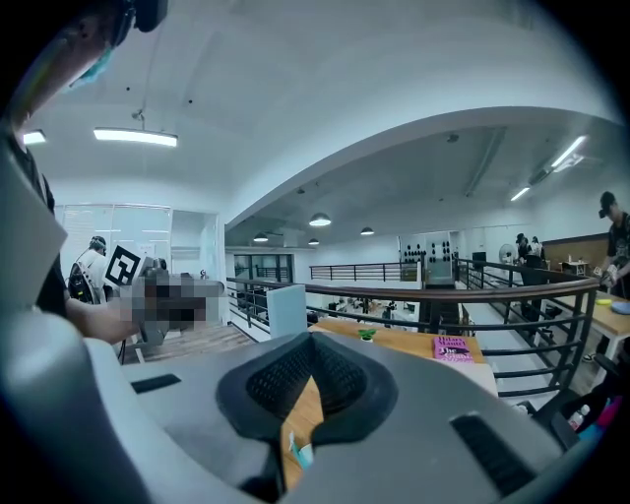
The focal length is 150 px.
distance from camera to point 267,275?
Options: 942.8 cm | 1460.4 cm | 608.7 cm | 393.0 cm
608.7 cm
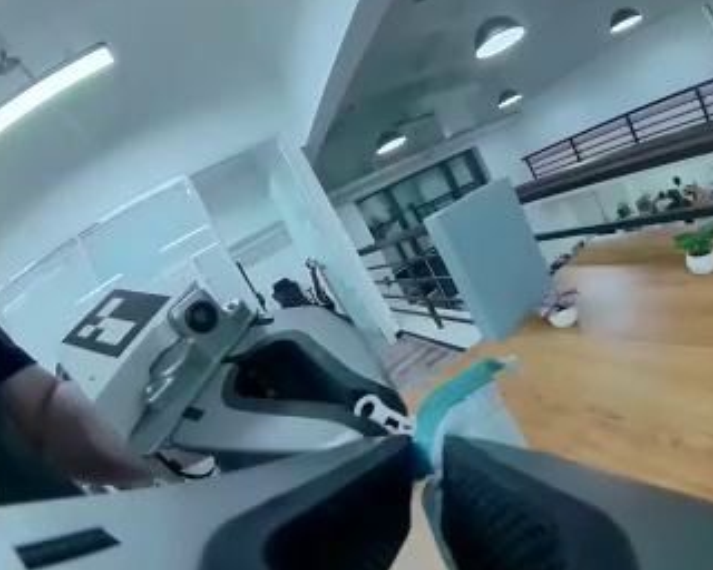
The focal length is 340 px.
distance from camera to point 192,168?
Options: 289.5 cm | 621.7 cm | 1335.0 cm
289.5 cm
